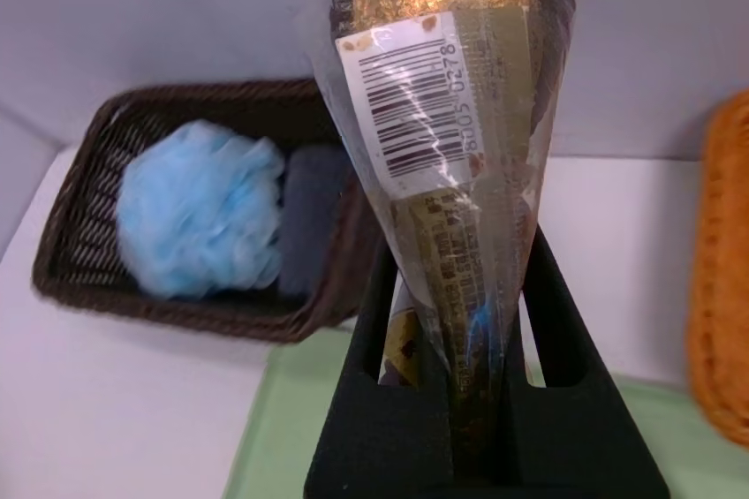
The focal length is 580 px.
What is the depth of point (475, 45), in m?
0.071
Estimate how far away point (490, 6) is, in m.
0.073
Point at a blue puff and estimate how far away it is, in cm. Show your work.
Location: (200, 191)
Endpoints: (117, 207), (279, 211)
Apparent size = √((279 − 117)² + (211 − 207)²) = 162 px
Real size ≈ 12.1 cm
Distance from the camera = focal length × real size / apparent size = 580 × 12.1 / 162 = 43.3 cm
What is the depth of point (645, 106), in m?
0.366
